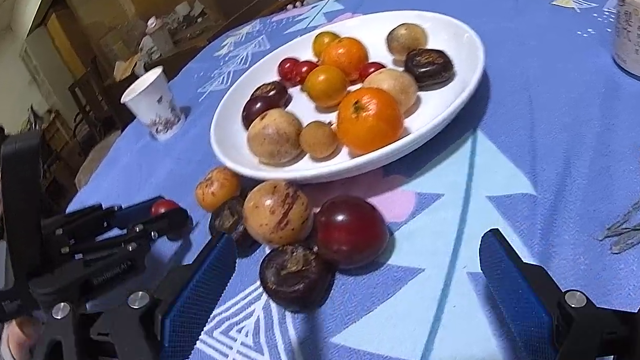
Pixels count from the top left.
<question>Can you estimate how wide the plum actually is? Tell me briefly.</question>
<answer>Around 4.1cm, I'd say.</answer>
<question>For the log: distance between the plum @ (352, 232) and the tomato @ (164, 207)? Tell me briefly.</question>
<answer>About 17.1cm apart.</answer>
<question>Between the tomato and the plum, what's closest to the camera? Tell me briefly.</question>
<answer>The plum, I think.</answer>
